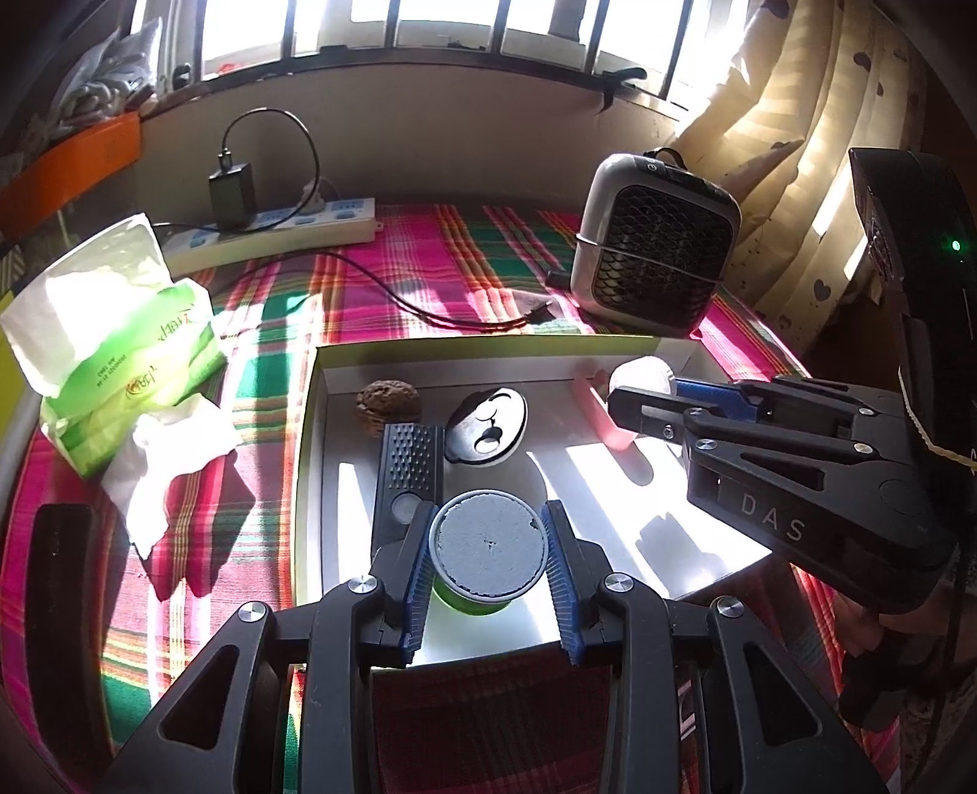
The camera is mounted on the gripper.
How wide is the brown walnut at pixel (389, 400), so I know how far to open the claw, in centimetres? Approx. 2.0 cm
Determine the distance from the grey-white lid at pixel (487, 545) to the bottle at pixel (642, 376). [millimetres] Approx. 109 mm
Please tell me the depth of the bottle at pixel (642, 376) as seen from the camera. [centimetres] Approx. 16.2 cm
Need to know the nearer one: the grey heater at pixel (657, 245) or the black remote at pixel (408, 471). The black remote
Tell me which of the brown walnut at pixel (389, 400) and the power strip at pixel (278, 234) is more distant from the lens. The power strip
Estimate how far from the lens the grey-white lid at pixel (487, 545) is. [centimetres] Approx. 9.9 cm
